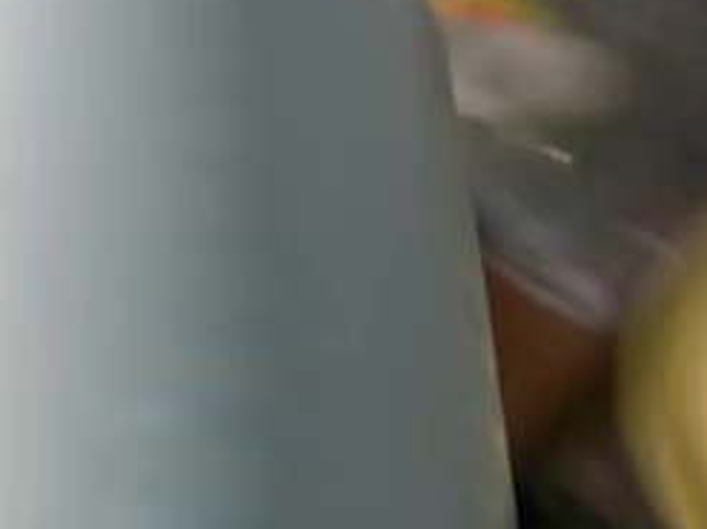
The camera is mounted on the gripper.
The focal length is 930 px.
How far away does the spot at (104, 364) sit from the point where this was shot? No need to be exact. around 7cm
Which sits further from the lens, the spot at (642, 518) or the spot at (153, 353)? the spot at (642, 518)
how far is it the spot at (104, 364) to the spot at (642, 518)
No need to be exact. around 31cm
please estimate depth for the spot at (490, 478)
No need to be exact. around 8cm
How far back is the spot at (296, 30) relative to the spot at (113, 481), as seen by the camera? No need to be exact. around 2cm
